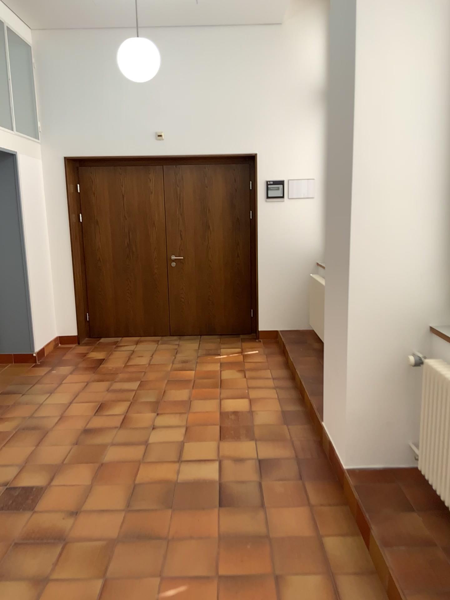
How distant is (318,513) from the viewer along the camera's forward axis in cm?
259

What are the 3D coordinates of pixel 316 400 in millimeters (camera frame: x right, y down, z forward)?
(735, 855, 3967)

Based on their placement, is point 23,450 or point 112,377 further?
point 112,377

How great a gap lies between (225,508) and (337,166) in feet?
6.37

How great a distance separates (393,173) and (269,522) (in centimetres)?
190

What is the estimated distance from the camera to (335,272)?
291 cm

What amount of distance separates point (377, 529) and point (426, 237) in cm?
148

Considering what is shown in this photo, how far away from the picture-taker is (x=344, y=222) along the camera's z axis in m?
2.74

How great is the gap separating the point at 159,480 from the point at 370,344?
145 centimetres

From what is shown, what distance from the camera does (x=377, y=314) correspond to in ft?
8.91

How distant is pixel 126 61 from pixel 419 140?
2730 mm

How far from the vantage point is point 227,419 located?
374 centimetres

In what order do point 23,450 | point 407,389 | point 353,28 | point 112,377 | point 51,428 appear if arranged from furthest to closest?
1. point 112,377
2. point 51,428
3. point 23,450
4. point 407,389
5. point 353,28

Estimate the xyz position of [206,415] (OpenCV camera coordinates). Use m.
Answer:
(-0.14, 0.93, 3.84)

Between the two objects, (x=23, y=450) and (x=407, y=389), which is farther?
(x=23, y=450)

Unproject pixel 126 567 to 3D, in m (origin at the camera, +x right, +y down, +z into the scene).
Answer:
(-0.44, 1.23, 2.23)

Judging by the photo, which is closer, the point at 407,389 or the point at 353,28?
the point at 353,28

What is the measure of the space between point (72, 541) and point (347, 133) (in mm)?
2461

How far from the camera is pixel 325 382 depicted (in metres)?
2.97

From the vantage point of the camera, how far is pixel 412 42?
2473 millimetres

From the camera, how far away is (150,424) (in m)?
3.68

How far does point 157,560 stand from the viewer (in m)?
2.27

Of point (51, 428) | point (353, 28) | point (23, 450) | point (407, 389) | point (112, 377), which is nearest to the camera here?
point (353, 28)
